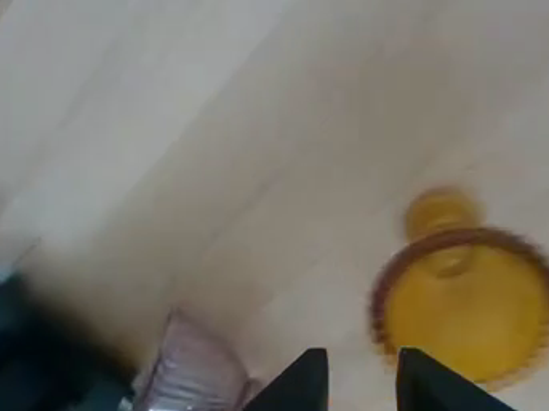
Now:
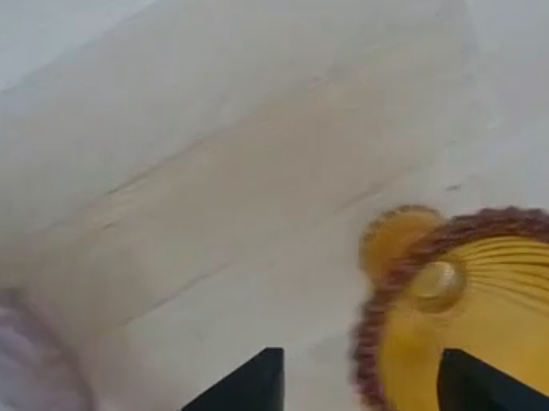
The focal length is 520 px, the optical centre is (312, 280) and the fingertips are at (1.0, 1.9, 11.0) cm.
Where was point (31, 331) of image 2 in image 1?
[195, 334]
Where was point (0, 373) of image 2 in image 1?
[186, 363]
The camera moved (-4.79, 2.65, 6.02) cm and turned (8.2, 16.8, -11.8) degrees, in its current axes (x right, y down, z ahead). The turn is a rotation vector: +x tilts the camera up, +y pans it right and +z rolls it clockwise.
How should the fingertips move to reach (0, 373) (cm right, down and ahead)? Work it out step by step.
In image 1: (186, 363)
Lens distortion: small
Corrected for the turn = (186, 363) rotated by (-8.2, -16.8, 11.8) degrees = (-26, 408)
Shift in y = 408 - 373 = 35 px
Pixels from centre = 408 - 280 = 128 px
Depth = (focal length * move down - pixels from centre * move ahead) / shift = (520 * 2.65 - 128 * 6.02) / 35 = (1378 - 770.56) / 35 = 607.44 / 35 = 17.4 cm
Right of the camera = (x - centre x) * depth / focal length = (0 - 312) * 17.4 / 520 = -10.4 cm
Down from the camera = (y - centre y) * depth / focal length = (373 - 280) * 17.4 / 520 = 3.1 cm
Offset = (right, down, depth) - fingertips = (-10.4, 3.1, 17.4) - (1.0, 1.9, 11.0) = (-11.4, 1.2, 6.4) cm
Would the fingertips close on that exact spot? no
